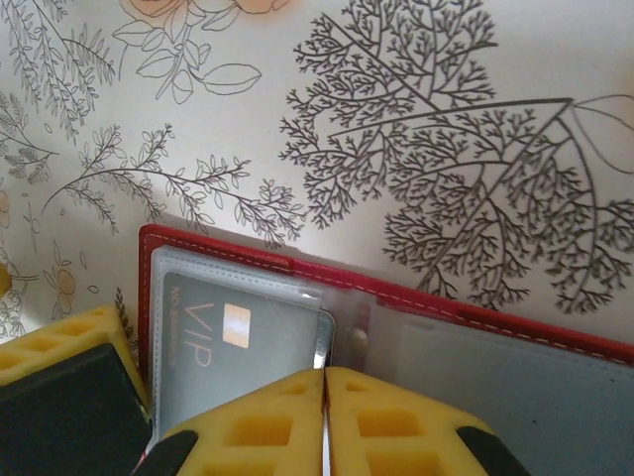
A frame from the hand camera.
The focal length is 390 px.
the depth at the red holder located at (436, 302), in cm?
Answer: 8.6
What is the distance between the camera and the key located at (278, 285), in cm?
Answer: no key in view
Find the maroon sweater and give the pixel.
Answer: no maroon sweater in this image
